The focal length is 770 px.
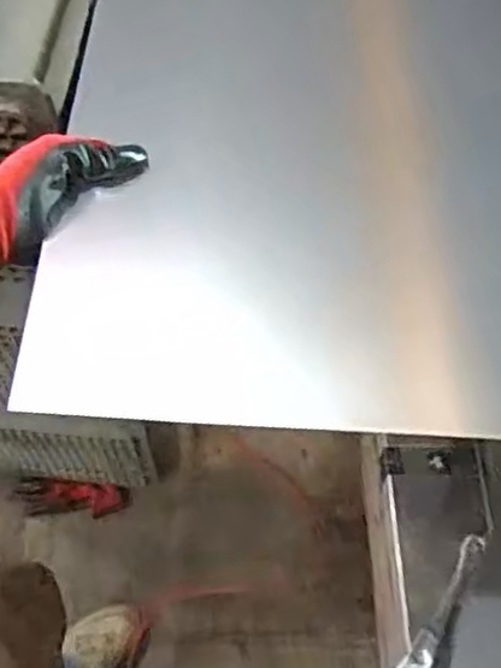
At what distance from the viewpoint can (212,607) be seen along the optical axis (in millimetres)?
1240

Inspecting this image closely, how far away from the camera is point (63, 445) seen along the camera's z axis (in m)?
1.223

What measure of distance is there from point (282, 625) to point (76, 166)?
101.8cm

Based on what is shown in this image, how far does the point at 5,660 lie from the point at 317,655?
913mm

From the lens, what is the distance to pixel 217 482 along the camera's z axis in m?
1.395

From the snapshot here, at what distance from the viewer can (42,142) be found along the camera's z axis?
49.0 centimetres

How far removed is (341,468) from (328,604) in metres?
0.224

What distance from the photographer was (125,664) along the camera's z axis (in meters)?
1.184

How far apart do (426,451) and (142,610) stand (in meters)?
0.681

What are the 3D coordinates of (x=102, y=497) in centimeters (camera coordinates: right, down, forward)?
(-26.5, 29.1, 136.2)

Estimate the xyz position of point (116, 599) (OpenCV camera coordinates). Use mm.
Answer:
(-219, 430, 1246)

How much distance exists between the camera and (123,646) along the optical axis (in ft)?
3.989

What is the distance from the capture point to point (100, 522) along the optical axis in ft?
4.413

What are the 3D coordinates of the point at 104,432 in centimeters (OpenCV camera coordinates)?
(-22.8, 15.3, 117.8)

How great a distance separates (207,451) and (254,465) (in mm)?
87

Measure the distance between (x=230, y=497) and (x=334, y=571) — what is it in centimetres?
21.4

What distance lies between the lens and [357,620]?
1.288 m

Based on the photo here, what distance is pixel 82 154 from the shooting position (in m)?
0.504
